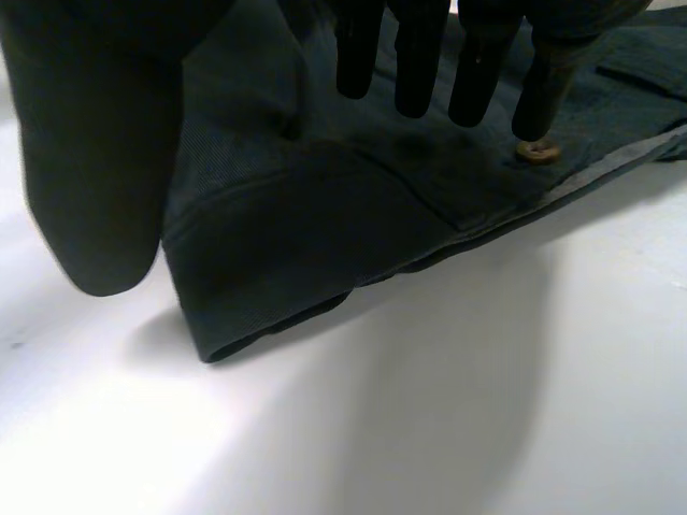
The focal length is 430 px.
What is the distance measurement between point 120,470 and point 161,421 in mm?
31

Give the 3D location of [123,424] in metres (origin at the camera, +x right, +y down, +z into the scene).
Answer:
(-0.130, 0.098, 0.247)

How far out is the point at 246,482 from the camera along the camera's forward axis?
0.731 ft

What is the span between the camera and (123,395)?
0.846 feet

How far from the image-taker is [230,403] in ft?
0.816

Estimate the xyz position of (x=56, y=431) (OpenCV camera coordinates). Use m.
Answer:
(-0.170, 0.103, 0.247)

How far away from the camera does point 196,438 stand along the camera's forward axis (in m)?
0.239

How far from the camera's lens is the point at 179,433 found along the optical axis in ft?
0.791

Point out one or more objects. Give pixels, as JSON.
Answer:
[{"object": "small button", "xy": [533, 151]}]

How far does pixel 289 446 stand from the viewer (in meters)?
0.232

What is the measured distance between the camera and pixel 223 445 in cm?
23.5

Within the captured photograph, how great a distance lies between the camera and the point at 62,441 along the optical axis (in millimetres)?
244
